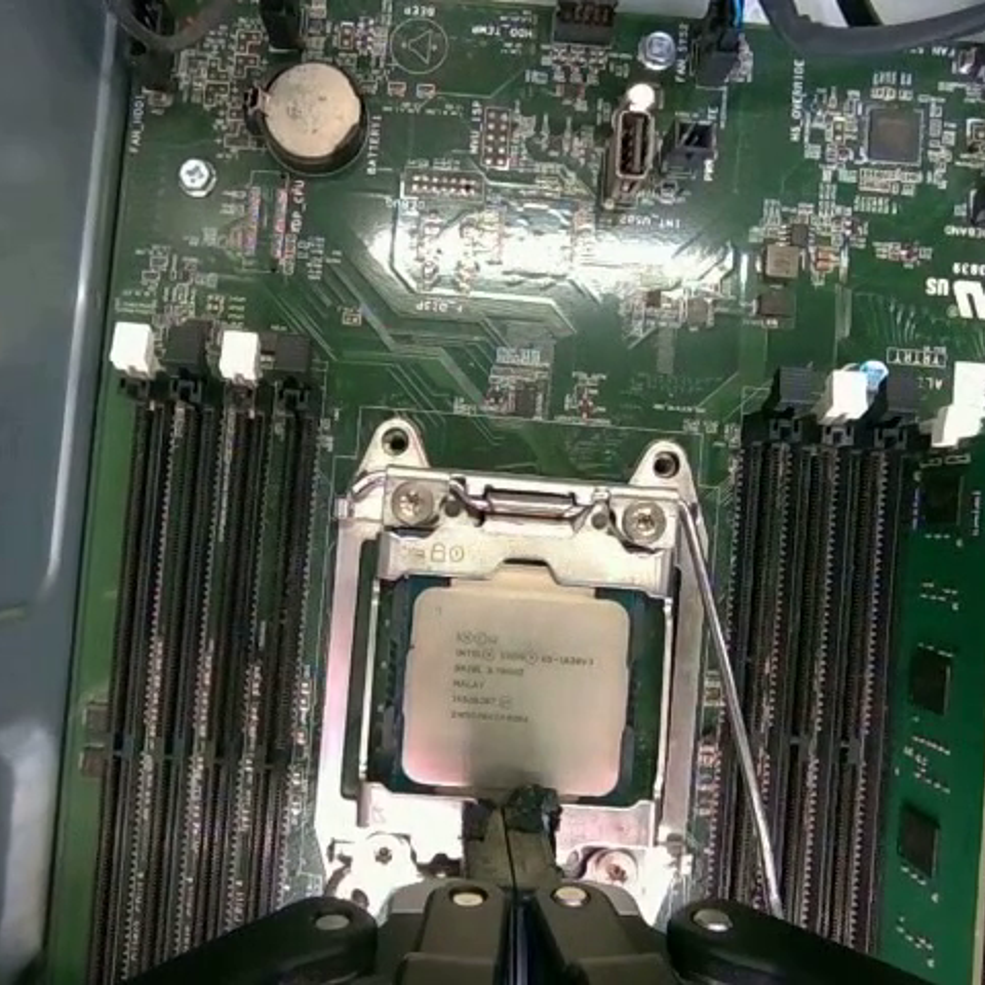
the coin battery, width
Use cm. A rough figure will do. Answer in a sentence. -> The width of the coin battery is 2 centimeters.
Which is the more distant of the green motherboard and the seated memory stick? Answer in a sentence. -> Of the green motherboard and the seated memory stick, the camera is farther from the green motherboard.
